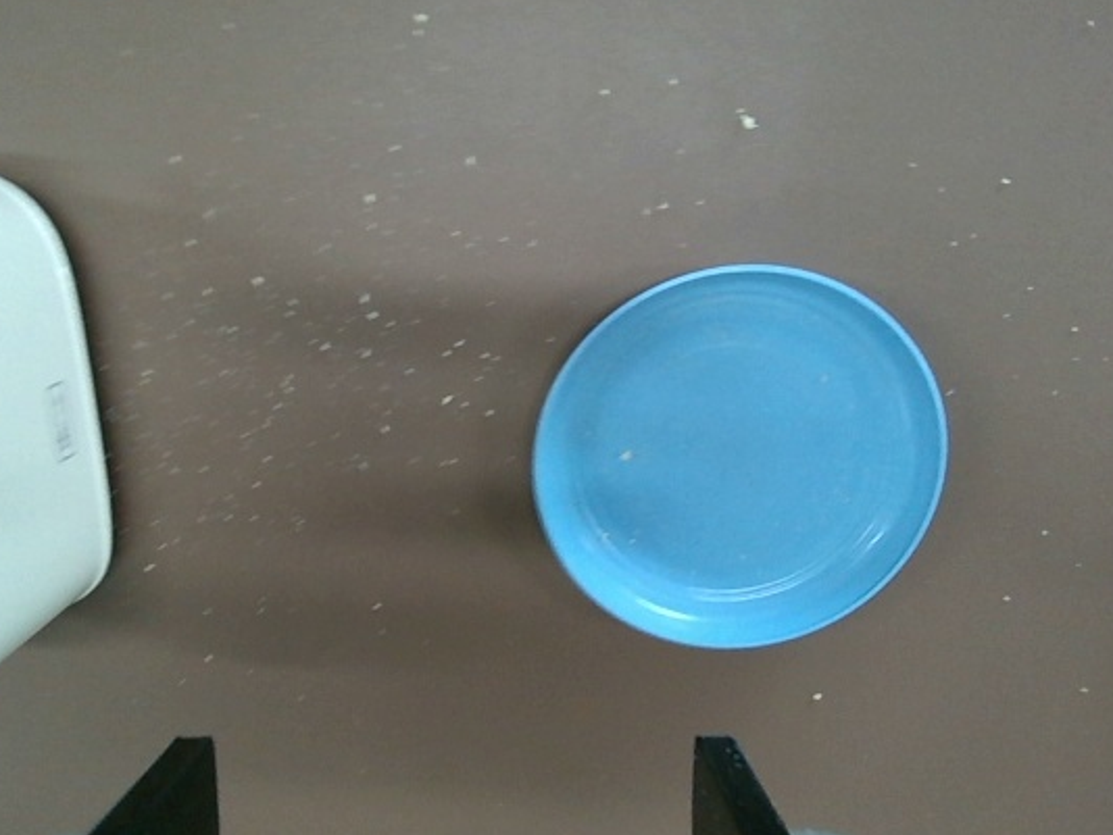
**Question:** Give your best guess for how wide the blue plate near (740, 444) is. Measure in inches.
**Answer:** 7.8 inches

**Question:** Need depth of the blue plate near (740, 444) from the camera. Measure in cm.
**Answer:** 40.8 centimeters

